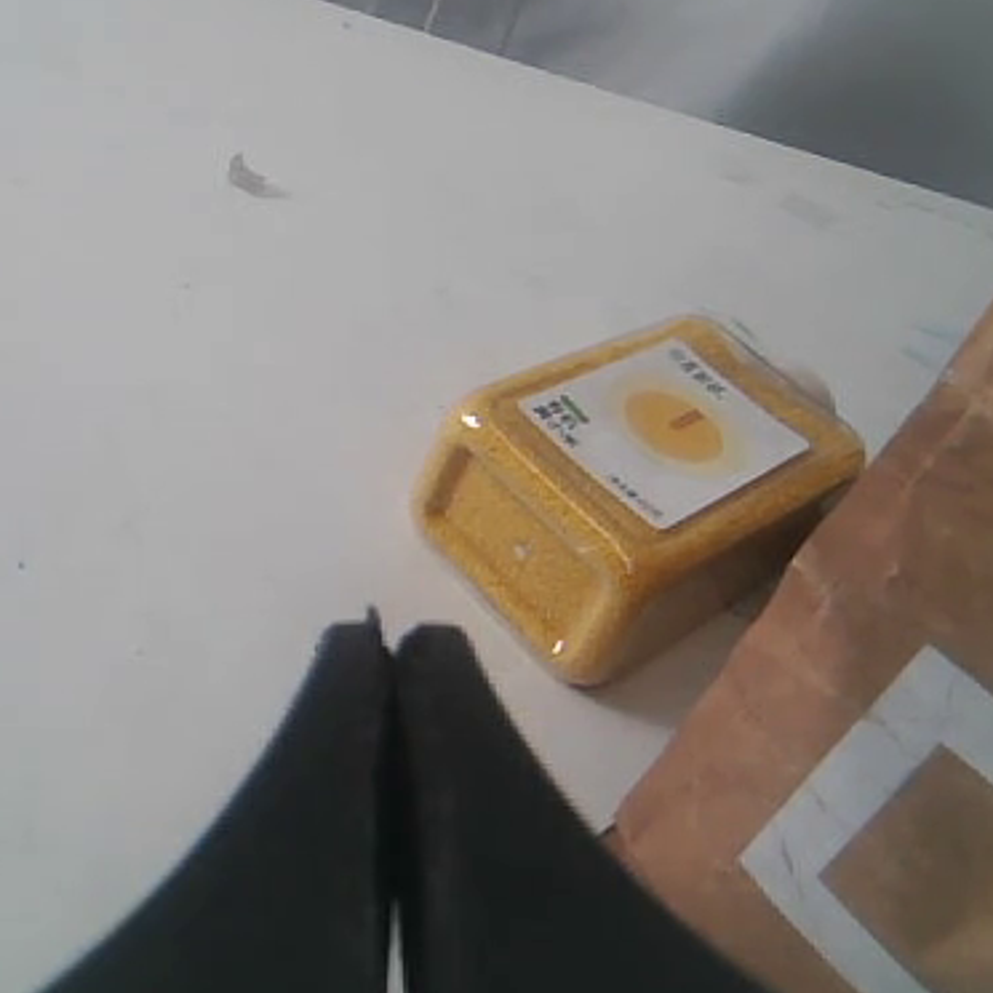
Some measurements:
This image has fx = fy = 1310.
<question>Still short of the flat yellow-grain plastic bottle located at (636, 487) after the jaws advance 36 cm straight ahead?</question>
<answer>no</answer>
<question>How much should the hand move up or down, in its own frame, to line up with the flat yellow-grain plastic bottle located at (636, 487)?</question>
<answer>down 9.1 cm</answer>
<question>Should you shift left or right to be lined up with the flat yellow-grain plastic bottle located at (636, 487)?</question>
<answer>right</answer>
